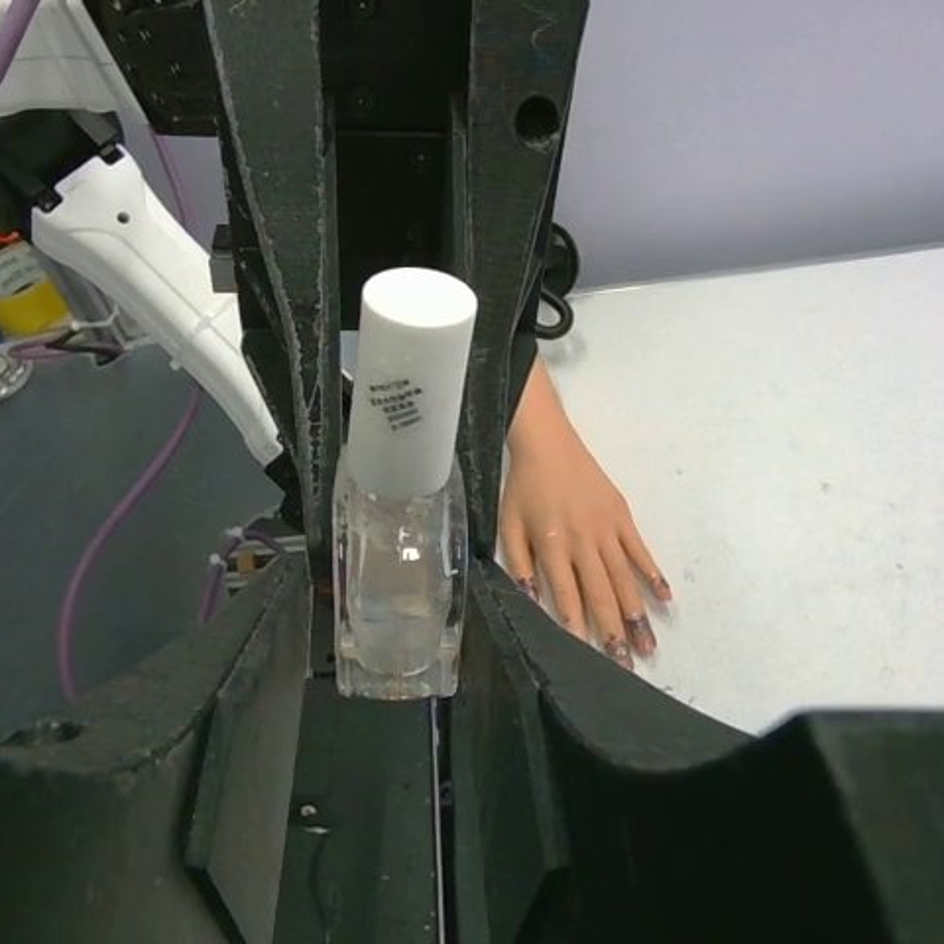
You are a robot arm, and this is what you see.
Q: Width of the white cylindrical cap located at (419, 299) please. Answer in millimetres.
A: That'd be about 15 millimetres.
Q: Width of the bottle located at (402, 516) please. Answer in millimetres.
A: That'd be about 19 millimetres.
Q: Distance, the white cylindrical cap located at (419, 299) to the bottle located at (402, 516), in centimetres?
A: The distance is about 3.3 centimetres.
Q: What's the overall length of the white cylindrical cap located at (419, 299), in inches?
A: close to 1.3 inches
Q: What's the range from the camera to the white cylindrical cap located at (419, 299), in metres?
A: It's about 0.110 metres away.
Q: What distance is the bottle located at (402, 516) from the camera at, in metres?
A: Roughly 0.127 metres from the viewpoint.
